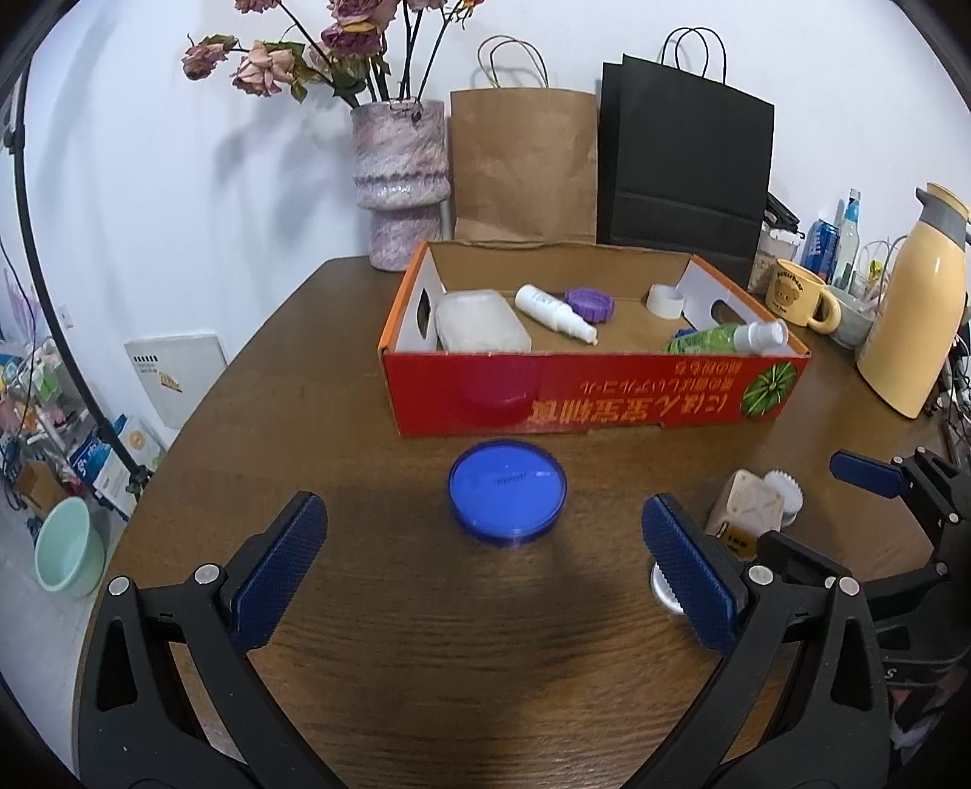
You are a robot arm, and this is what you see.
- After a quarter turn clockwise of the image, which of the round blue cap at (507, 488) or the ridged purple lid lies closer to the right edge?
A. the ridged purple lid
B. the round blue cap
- A.
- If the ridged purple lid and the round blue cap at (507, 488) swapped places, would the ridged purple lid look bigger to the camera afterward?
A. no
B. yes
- B.
